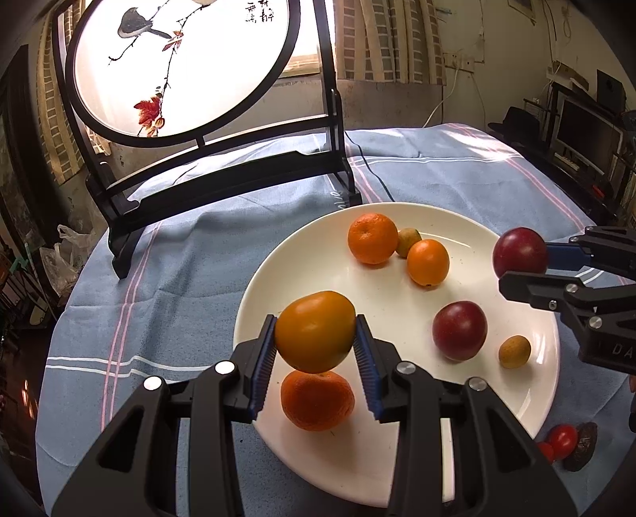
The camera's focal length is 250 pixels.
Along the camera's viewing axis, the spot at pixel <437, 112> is 834 mm out.
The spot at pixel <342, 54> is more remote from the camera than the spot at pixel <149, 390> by 531 mm.
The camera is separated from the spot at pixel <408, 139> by 443 mm.
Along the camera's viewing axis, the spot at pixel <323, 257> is 223 mm out.
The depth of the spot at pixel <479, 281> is 189 mm.
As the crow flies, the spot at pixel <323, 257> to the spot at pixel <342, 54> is 777 mm.
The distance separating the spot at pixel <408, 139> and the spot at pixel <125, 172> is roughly 1162 mm.
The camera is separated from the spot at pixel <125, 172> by 834 mm.
